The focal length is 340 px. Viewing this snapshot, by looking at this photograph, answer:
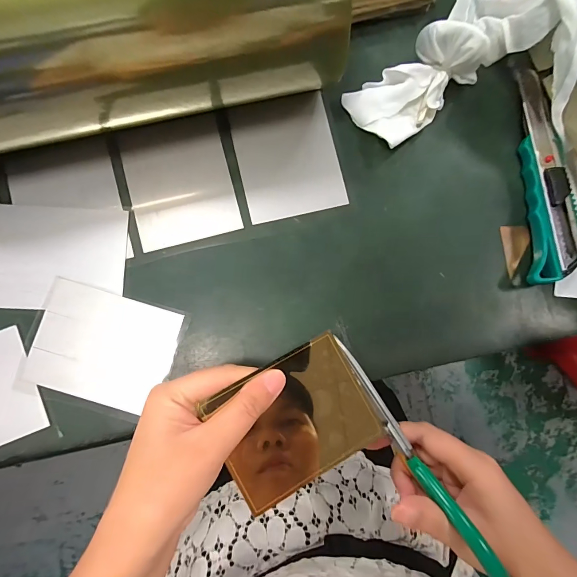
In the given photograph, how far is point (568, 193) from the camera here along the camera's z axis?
0.261 m

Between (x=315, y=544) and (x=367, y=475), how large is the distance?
0.263 feet

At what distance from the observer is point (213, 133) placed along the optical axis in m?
0.286

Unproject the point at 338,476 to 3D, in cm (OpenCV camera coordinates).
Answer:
(5.1, 19.0, 32.2)

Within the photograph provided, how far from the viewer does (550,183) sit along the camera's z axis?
0.262 m

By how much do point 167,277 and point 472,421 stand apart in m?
0.995

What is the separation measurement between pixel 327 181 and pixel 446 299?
13.6 cm

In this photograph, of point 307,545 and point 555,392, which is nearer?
point 307,545

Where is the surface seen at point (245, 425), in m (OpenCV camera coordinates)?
(-0.025, 0.081, 0.194)

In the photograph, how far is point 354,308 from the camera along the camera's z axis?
26.6 centimetres

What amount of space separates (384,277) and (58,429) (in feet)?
0.883

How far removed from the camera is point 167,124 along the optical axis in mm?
287

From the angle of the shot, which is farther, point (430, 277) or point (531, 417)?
point (531, 417)

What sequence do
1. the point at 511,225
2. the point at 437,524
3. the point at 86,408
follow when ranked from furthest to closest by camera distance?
the point at 511,225 → the point at 86,408 → the point at 437,524

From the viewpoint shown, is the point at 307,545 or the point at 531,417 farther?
the point at 531,417

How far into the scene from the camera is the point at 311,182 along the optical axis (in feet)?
0.924

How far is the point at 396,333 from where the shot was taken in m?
0.259

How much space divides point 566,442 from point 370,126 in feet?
3.661

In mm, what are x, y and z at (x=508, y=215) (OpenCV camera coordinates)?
(181, -59, 276)

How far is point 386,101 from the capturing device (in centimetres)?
27.6

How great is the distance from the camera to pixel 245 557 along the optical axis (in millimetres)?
273

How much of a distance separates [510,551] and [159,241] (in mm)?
314

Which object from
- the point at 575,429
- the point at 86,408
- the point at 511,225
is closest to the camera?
the point at 86,408
